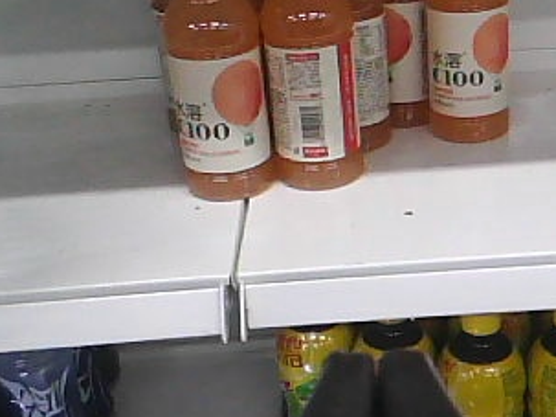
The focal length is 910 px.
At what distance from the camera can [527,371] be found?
26.57 inches

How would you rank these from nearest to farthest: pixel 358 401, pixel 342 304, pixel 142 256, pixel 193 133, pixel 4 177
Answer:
pixel 358 401
pixel 342 304
pixel 142 256
pixel 193 133
pixel 4 177

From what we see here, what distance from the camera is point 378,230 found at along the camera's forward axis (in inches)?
23.02

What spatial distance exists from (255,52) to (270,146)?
0.07 metres

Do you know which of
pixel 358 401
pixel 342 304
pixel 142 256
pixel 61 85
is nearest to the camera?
pixel 358 401

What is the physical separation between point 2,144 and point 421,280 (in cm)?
40.5

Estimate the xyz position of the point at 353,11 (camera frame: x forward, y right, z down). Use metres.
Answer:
(0.633, 0.052, -0.138)

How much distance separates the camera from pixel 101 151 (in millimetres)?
746

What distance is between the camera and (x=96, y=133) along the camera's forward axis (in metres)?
0.78

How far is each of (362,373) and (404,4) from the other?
0.61 m

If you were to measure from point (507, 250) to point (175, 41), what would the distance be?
0.25 meters

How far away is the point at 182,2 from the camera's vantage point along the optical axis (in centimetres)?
59.8

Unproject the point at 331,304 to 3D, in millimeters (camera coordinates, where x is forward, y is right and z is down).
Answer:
(550, 32, 58)

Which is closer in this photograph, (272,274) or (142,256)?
(272,274)

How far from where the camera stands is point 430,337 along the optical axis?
2.288 feet

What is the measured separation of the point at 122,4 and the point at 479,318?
42.5 cm

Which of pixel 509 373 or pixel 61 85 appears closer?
pixel 509 373

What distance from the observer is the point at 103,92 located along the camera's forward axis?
0.86 m

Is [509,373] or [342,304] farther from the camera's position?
[509,373]

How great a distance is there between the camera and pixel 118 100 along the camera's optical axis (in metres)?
0.85

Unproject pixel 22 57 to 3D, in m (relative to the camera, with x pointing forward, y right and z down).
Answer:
(0.852, -0.229, -0.137)

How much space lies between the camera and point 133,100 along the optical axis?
33.39 inches
